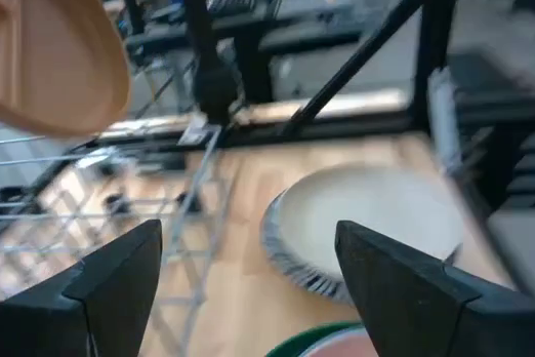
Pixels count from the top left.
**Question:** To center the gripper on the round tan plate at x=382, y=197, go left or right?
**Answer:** right

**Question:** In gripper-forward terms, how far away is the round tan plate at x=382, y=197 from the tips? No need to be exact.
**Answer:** 0.30 meters

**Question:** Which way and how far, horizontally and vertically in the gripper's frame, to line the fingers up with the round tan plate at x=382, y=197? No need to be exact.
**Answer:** right: 0.20 meters, then down: 0.12 meters

